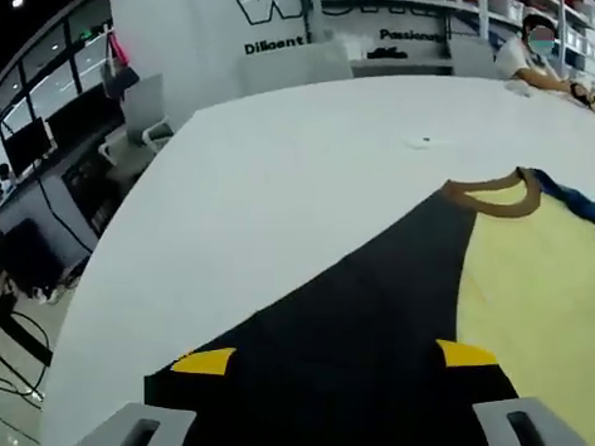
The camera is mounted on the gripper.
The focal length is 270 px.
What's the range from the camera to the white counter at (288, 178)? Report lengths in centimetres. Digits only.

31.8

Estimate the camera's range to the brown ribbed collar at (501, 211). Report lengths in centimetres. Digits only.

20.5

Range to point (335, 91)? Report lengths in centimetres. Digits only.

66.9

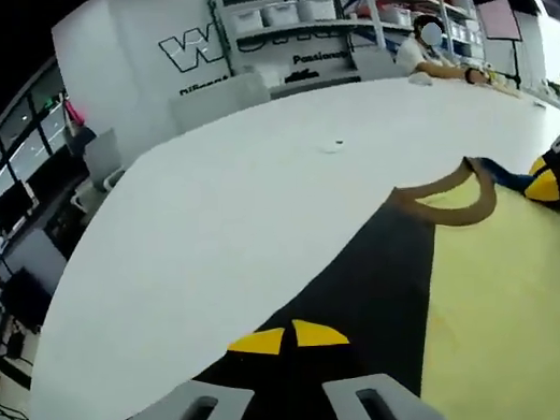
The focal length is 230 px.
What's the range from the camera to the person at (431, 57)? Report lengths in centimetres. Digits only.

95.2

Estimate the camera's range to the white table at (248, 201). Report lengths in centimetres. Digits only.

24.7

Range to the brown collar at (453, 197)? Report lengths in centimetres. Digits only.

16.7

